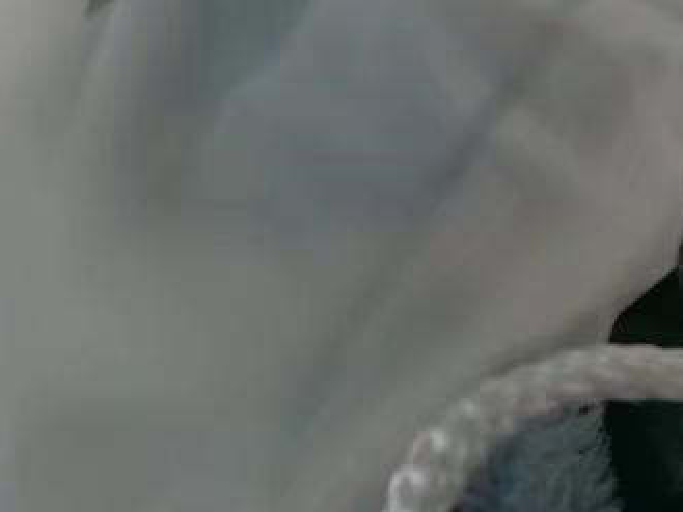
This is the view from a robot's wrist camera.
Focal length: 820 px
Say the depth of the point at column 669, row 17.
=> It's 6.9 cm away.
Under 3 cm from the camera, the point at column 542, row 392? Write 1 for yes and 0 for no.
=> 0
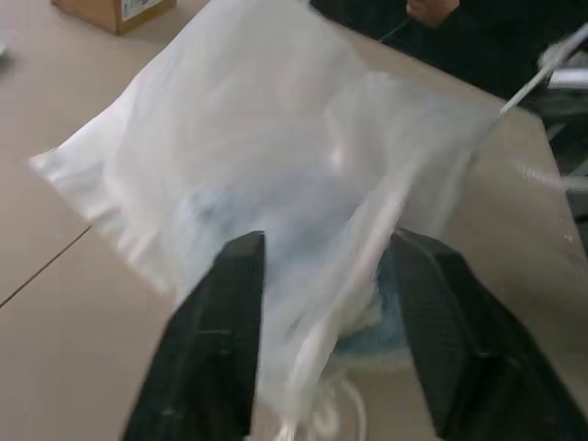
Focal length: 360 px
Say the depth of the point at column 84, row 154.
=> It's 25.9 cm away.
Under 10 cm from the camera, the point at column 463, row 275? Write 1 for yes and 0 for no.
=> 1
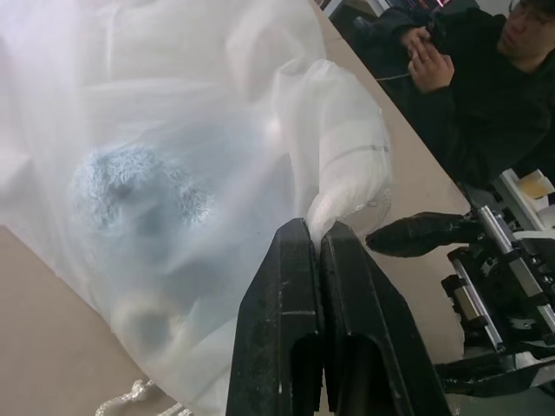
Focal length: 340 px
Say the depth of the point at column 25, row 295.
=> It's 14.6 cm away.
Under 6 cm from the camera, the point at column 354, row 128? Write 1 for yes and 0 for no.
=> 0
